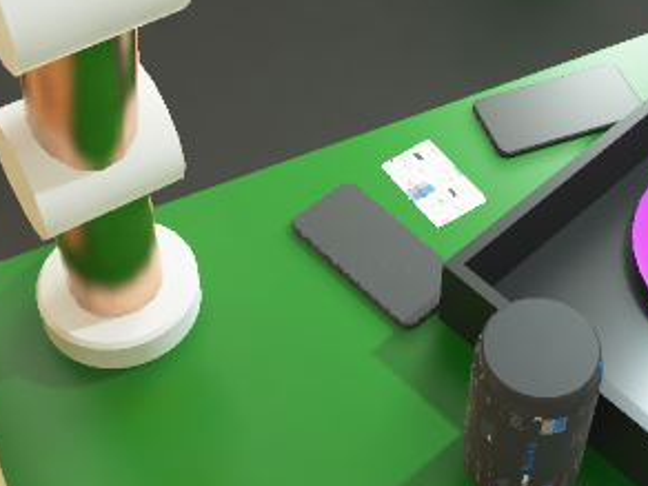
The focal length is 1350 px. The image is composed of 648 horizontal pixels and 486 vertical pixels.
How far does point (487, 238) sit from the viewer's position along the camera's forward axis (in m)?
1.055

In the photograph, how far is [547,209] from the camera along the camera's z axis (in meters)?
1.098

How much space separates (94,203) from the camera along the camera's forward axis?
93.1 centimetres

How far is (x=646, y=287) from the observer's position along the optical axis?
111.2 cm

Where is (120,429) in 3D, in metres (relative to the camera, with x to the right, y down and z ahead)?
(-0.153, 0.141, 1.048)

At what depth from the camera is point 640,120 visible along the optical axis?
1129 millimetres

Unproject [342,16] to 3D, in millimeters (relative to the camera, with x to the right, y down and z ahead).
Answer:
(37, -437, 2577)

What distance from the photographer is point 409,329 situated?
109.3cm

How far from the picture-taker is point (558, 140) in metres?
1.205

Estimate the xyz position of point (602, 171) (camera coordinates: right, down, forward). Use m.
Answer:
(0.238, -0.060, 1.138)

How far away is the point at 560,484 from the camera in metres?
0.978

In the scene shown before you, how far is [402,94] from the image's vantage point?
2451 millimetres
